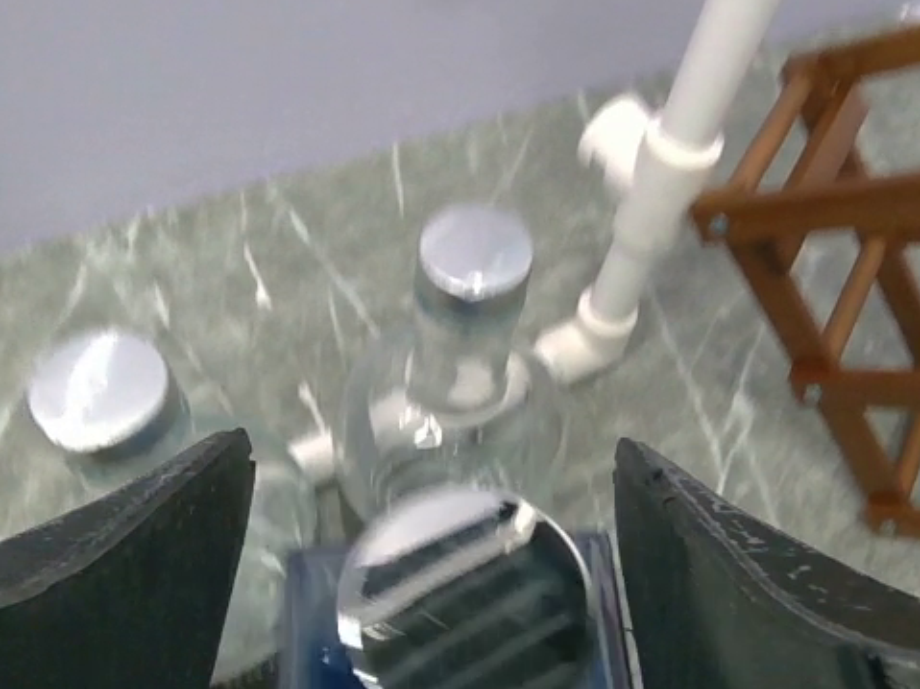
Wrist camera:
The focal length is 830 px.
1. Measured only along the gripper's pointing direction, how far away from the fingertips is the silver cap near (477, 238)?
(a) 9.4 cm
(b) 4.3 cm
(a)
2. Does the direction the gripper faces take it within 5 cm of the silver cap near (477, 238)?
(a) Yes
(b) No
(a)
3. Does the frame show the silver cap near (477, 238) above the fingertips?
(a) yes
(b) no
(a)
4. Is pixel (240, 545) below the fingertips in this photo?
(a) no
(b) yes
(b)
